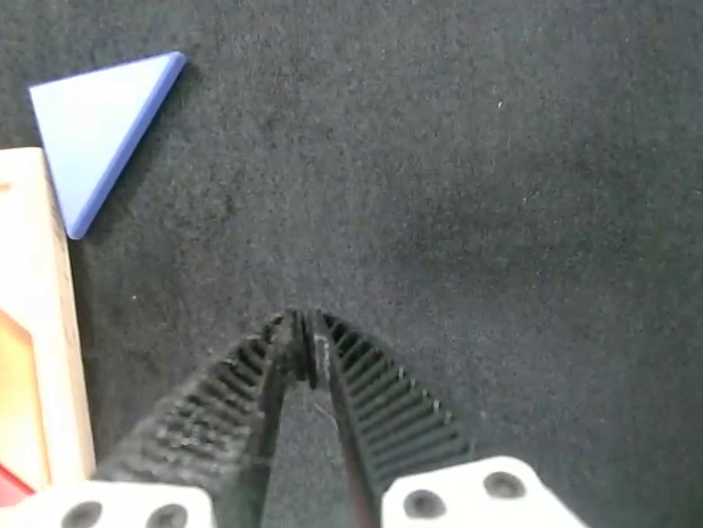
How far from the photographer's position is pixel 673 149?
16.5 cm

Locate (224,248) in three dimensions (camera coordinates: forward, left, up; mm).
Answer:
(169, 42, 5)

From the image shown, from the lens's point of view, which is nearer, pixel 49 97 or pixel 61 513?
pixel 61 513

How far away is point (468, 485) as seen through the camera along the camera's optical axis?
0.078 meters

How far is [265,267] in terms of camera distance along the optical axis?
169mm

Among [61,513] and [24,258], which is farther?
[24,258]

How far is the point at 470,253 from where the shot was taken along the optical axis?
6.61 inches

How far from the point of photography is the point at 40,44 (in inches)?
6.52

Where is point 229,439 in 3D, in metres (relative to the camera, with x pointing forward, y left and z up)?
(0.087, 0.020, -0.029)

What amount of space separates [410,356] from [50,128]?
0.442ft

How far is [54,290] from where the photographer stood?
0.542ft

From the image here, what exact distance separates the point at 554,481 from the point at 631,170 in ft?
0.340

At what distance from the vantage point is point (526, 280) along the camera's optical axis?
0.551ft

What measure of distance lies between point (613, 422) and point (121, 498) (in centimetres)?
15.4

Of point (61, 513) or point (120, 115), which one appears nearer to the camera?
point (61, 513)

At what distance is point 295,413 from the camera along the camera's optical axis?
0.563ft

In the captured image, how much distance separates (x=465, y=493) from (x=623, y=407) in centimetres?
11.9

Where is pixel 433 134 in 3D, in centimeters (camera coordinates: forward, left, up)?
(16.6, -2.6, 4.2)

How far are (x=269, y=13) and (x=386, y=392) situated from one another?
12.7 centimetres

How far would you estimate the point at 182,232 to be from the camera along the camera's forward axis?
0.169 m

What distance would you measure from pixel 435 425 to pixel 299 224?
92 mm
